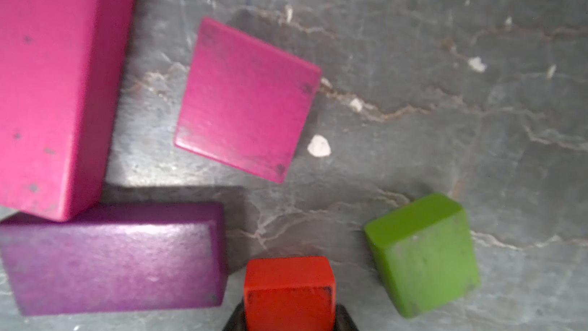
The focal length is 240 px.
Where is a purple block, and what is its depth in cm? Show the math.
Pixel: (113, 259)
Edges: (107, 204), (112, 311)
Apparent size = √((112 - 107)² + (311 - 204)²) = 107 px
True size ≈ 3.1 cm
Distance from the camera = focal length · true size / apparent size = 240 · 3.1 / 107 = 7.0 cm
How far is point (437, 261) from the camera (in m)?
0.078
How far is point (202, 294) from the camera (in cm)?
7.5
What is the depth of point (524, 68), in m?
0.078
